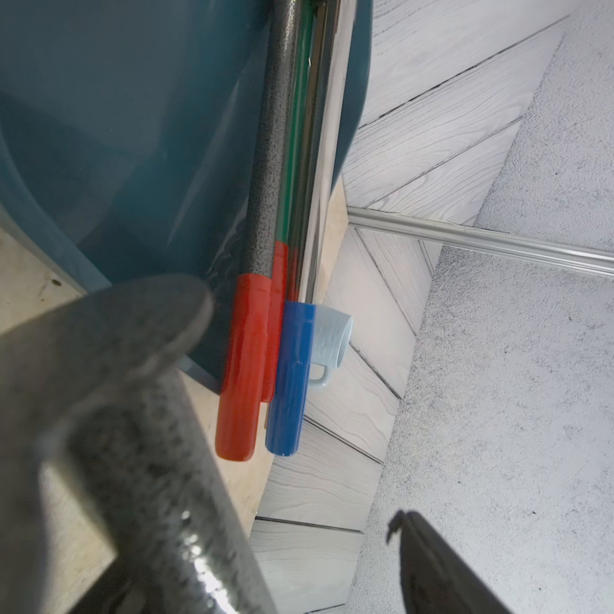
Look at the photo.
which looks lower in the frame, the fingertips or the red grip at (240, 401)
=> The fingertips.
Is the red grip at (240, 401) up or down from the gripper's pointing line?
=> Down.
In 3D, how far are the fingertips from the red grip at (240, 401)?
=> ~11 centimetres.
